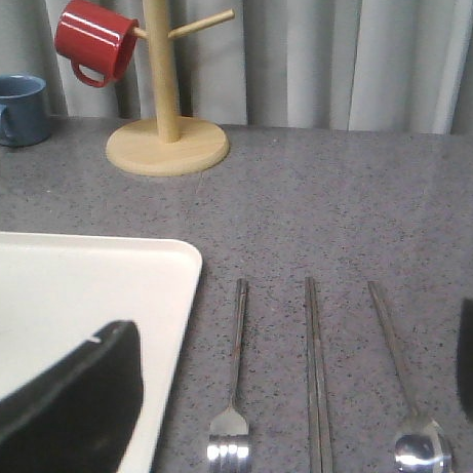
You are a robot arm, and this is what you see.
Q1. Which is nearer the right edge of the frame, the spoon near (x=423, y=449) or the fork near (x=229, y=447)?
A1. the spoon

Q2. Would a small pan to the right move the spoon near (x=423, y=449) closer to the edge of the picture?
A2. no

